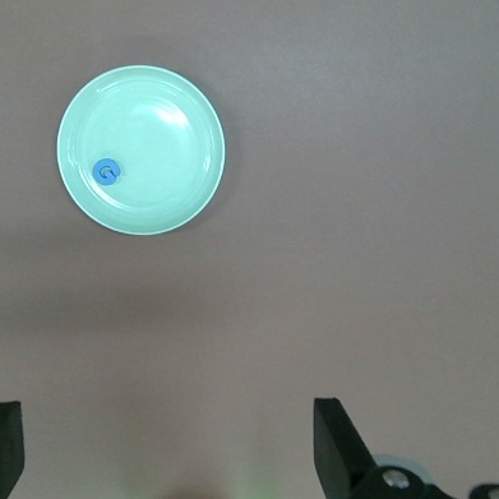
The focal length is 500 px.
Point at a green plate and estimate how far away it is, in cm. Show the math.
Position in the image: (139, 149)
Opposite edges: (141, 65), (141, 234)
Size in pixels = 234 − 65 = 169 px
Actual size ≈ 19.7 cm
Depth = focal length × actual size ÷ size in pixels = 500 × 19.7 ÷ 169 = 58.3 cm
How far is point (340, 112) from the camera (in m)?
0.59
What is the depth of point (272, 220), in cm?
61.7
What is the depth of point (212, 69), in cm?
58.8
